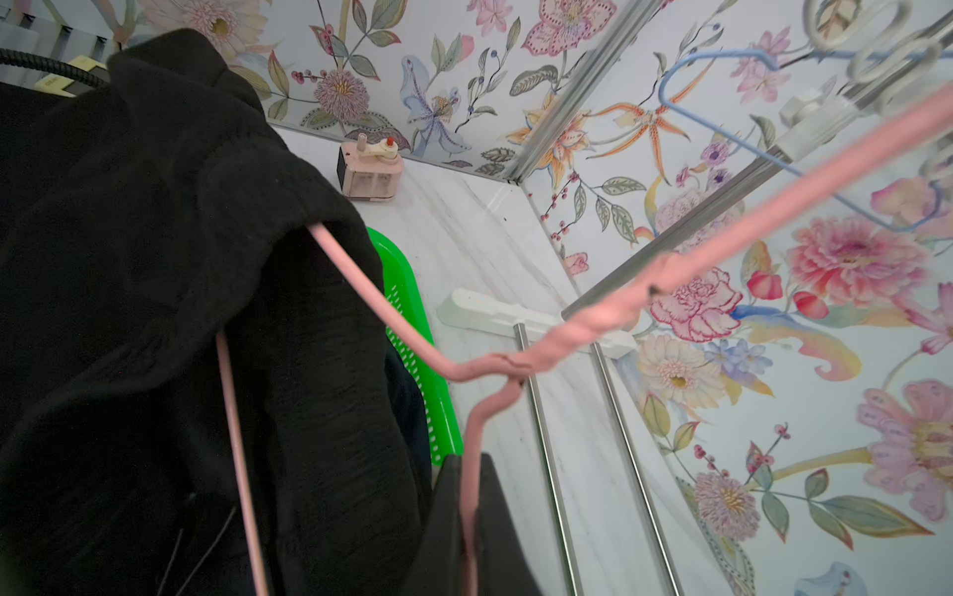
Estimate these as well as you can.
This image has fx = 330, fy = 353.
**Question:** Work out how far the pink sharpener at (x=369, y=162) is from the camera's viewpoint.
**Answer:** around 0.465 meters

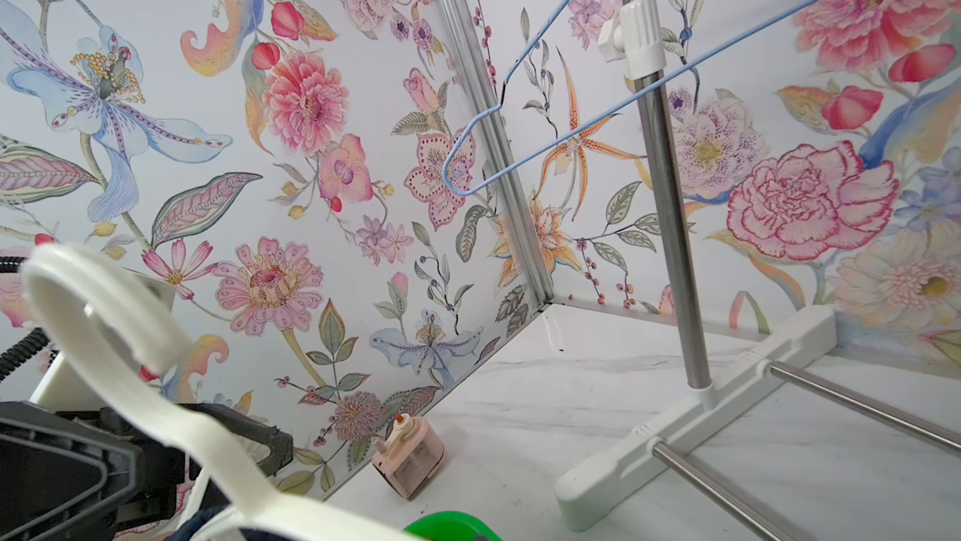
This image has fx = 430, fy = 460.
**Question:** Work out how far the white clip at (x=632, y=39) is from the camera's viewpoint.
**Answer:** around 0.327 meters

